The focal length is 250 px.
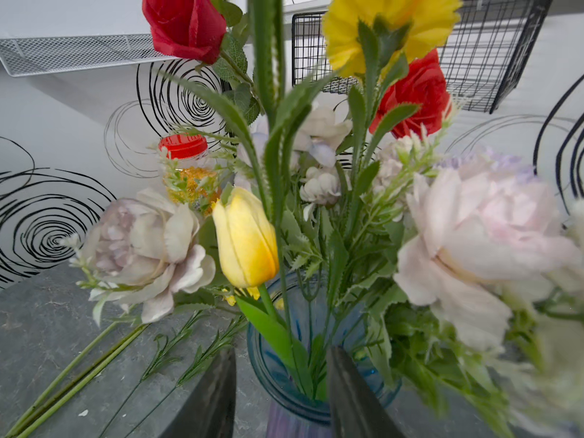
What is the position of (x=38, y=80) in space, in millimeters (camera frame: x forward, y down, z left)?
(463, -259, 509)

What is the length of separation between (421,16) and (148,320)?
206mm

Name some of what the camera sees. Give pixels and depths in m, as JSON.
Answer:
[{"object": "yellow tulip", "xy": [247, 238], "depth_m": 0.109}]

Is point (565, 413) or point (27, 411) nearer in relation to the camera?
point (565, 413)

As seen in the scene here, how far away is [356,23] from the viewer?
0.143 m

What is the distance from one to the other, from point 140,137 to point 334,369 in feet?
2.410

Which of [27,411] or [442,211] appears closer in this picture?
[442,211]

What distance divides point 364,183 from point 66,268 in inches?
26.52

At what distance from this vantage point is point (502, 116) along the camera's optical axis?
1.279 ft

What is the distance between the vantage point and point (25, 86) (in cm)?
45.4

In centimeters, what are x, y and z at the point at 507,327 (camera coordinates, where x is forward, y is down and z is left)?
(8.8, 3.5, -7.4)

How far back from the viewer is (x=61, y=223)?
1.864 feet

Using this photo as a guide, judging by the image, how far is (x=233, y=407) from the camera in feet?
0.290

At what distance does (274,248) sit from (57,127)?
66.8cm

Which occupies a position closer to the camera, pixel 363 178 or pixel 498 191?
pixel 498 191

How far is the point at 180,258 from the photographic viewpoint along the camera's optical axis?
0.375ft

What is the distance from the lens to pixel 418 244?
3.82 inches

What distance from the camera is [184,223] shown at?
11.3 centimetres
